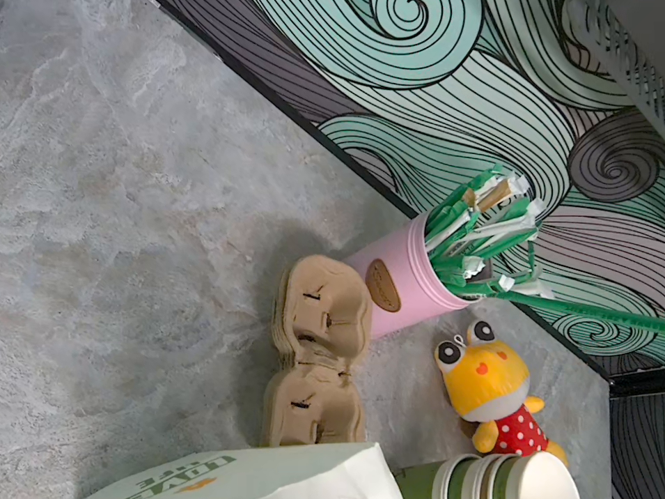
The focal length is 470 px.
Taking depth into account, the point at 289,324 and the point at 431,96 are 13.9 in apart.
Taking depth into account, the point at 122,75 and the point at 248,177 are 6.8 in apart.
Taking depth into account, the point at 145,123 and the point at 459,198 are 13.4 in apart.
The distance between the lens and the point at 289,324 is 17.7 in.
